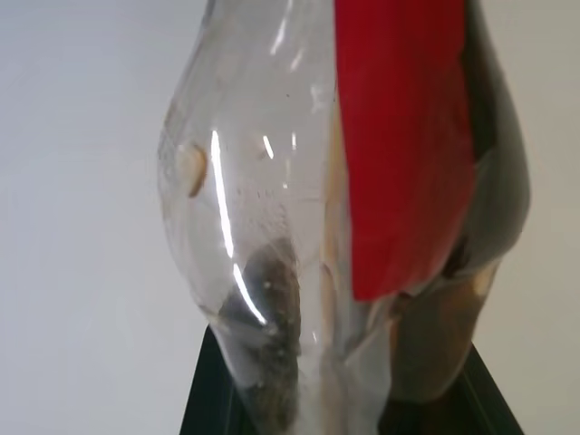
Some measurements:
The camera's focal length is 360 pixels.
lens-to-spot at (209, 397) distance ... 0.06 m.
camera range to the spot at (203, 360) ... 0.06 m.
sensor-to-spot at (489, 389) distance ... 0.06 m.
Euclidean distance the spot at (489, 389) to the spot at (203, 360) ... 0.05 m.
